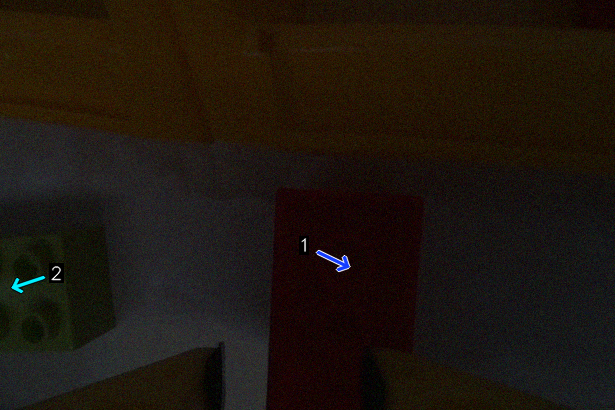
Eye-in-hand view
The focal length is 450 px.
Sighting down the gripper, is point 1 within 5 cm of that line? Yes.
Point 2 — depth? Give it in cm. Its depth is about 11.9 cm.
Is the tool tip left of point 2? No.
